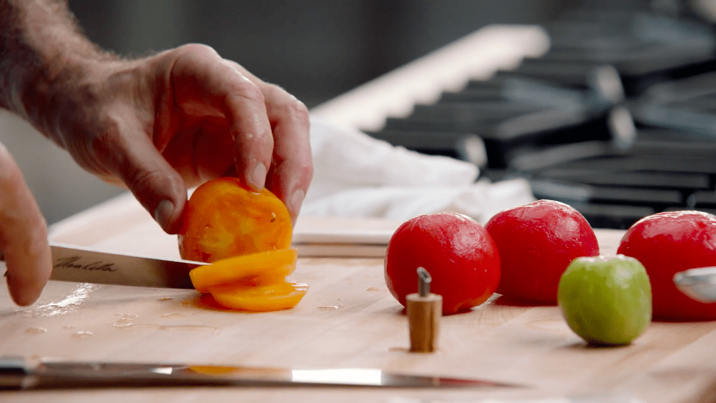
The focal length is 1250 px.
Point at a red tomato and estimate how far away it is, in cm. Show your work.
Position in the image: (443, 260)
Edges: (387, 249), (499, 271)
Size in the image = √((499 - 387)² + (271 - 249)²) = 114 px
Real size ≈ 7.3 cm
Depth = focal length · real size / size in the image = 1250 · 7.3 / 114 = 80.0 cm
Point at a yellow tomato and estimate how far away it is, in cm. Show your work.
Position in the image: (232, 221)
Edges: (183, 226), (289, 217)
Size in the image = √((289 - 183)² + (226 - 217)²) = 106 px
Real size ≈ 7.4 cm
Depth = focal length · real size / size in the image = 1250 · 7.4 / 106 = 87.3 cm
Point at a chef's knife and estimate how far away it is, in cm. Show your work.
Position in the image: (118, 268)
Edges: (53, 261), (205, 264)
Size in the image = √((205 - 53)² + (264 - 261)²) = 152 px
Real size ≈ 10.7 cm
Depth = focal length · real size / size in the image = 1250 · 10.7 / 152 = 88.0 cm
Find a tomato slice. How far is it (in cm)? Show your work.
Position in the image: (246, 270)
Edges: (192, 279), (295, 260)
Size in the image = √((295 - 192)² + (279 - 260)²) = 105 px
Real size ≈ 7.0 cm
Depth = focal length · real size / size in the image = 1250 · 7.0 / 105 = 83.3 cm
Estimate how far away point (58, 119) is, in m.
0.971
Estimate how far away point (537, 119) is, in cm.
149.4
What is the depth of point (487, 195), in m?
1.137
